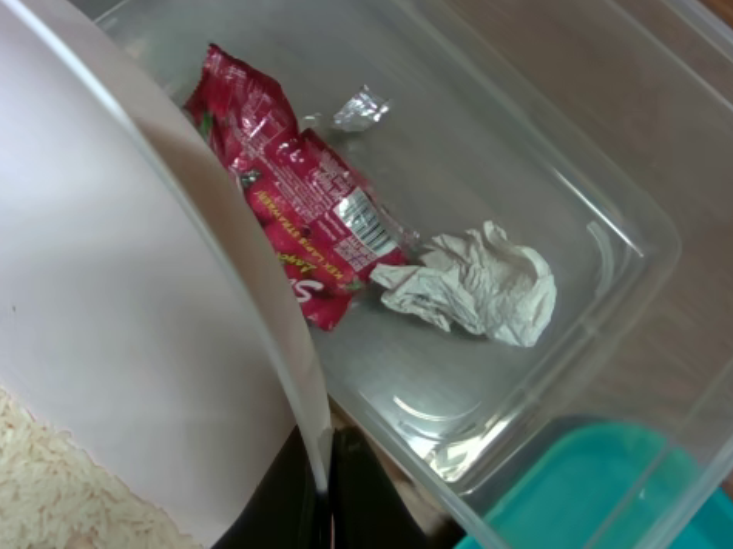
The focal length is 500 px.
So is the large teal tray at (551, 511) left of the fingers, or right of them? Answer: Right.
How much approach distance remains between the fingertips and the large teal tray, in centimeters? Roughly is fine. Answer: About 9 cm.
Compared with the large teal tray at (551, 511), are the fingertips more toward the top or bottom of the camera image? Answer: Top.
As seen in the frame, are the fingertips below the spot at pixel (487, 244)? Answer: Yes.
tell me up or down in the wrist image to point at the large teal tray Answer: Down.
